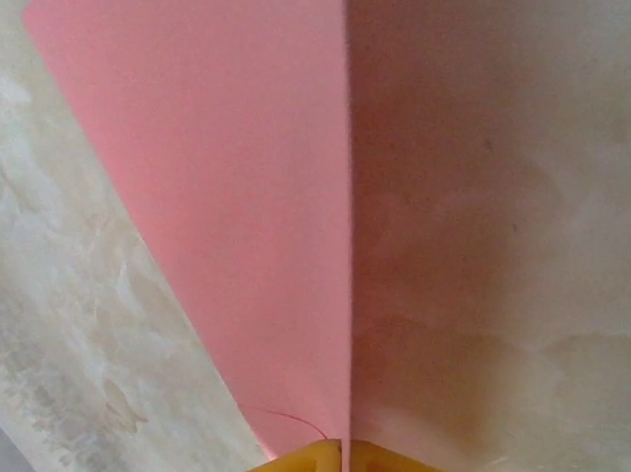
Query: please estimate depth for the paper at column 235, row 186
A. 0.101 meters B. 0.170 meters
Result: A. 0.101 meters
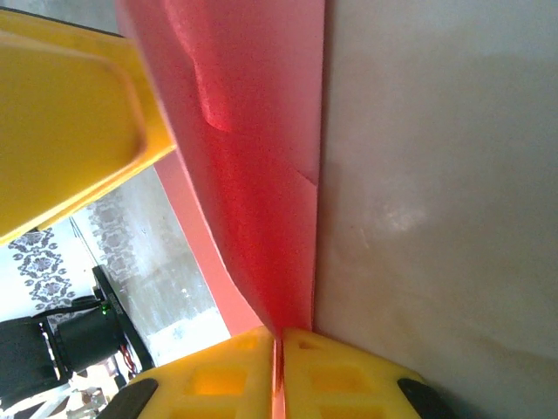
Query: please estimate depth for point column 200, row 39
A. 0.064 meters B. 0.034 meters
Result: A. 0.064 meters
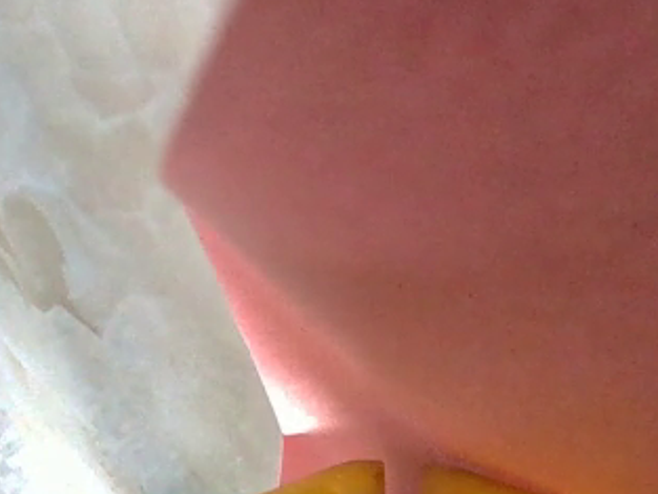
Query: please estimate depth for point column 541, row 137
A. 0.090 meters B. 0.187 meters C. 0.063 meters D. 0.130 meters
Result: C. 0.063 meters
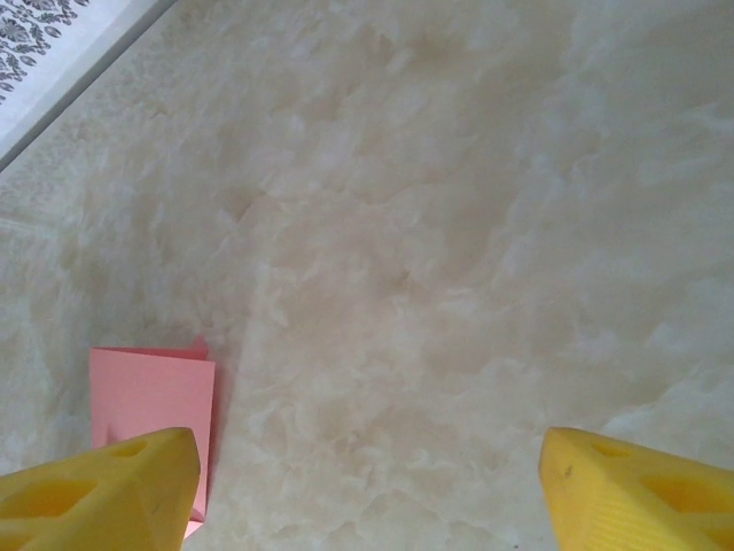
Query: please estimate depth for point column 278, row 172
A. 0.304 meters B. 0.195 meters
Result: A. 0.304 meters
